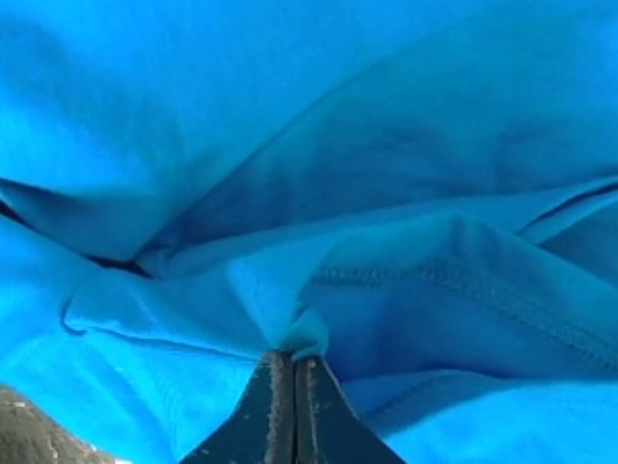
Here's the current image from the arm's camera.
how far is it pixel [237, 331] to pixel [7, 294]
[metres] No need to be exact.

0.07 meters

Of pixel [237, 331] and pixel [7, 294], which has the smaller depth?

pixel [237, 331]

I'm wondering how far pixel [440, 366] is from pixel [309, 91]. [metres] No need to be exact.

0.08 meters

which is nearer, pixel [309, 91] or pixel [79, 446]

pixel [309, 91]

What depth would a depth sensor at the camera report for pixel [403, 155], in metres? No need to be exact.

0.21 meters

So how far is pixel [403, 155] from pixel [79, 446], in metres? No need to be exact.

0.15 meters

What's the camera's distance to pixel [419, 79], in metres? No need to be exact.

0.21 meters

How far is pixel [440, 366] from where the picture was taken, in metres? No need to be exact.

0.20 meters

